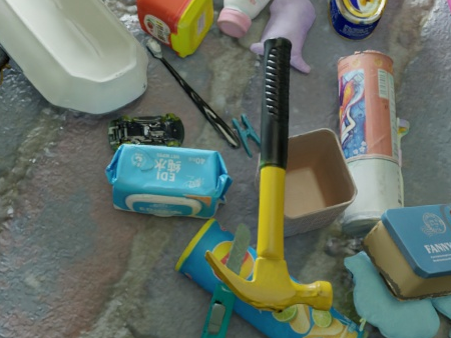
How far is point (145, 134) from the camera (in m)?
1.078
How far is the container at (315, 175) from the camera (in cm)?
104.0
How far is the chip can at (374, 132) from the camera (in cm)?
109.1
